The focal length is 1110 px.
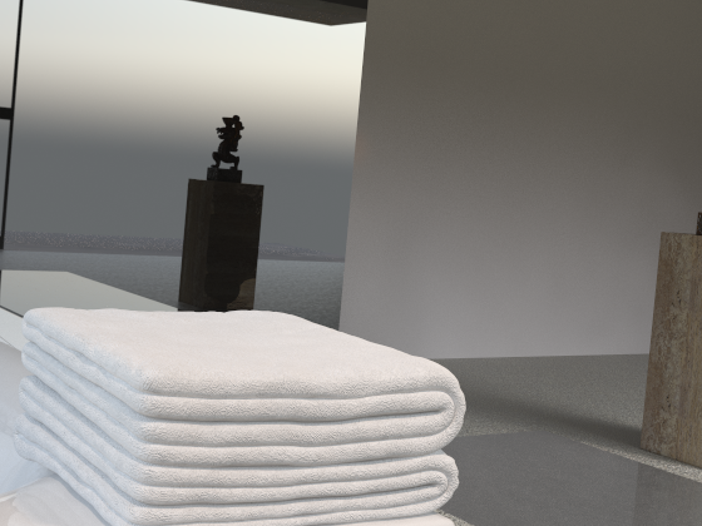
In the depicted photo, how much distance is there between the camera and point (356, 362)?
0.93 metres

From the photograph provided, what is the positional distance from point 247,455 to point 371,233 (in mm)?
3937

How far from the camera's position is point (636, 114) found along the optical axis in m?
5.66

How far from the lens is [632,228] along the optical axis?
5.74 meters

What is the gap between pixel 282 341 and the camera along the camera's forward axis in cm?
101

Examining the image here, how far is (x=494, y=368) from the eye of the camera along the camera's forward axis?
16.2ft

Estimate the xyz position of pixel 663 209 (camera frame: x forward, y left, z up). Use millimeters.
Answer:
(5862, -1626, 280)

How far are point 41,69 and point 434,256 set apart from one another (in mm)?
1967

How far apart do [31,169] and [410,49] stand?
5.78 feet

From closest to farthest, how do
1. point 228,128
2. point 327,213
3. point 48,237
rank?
1. point 48,237
2. point 228,128
3. point 327,213

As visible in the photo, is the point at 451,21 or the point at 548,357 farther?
the point at 548,357

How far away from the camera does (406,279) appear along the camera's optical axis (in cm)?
492

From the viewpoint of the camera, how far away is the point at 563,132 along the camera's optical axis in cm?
538

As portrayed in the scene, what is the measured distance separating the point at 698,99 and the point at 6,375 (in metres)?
5.15

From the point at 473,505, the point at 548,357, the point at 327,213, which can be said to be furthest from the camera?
the point at 548,357

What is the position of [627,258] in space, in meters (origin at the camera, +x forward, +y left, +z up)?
(5.74, -1.40, 0.03)

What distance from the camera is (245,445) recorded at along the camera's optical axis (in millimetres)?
851

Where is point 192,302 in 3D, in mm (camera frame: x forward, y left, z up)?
(4308, 617, -153)

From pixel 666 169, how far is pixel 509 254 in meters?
1.15

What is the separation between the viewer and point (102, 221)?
4.05 meters

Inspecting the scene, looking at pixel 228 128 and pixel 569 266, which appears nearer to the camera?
pixel 228 128

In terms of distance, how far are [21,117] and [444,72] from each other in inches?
76.0

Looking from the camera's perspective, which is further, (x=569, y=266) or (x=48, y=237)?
(x=569, y=266)
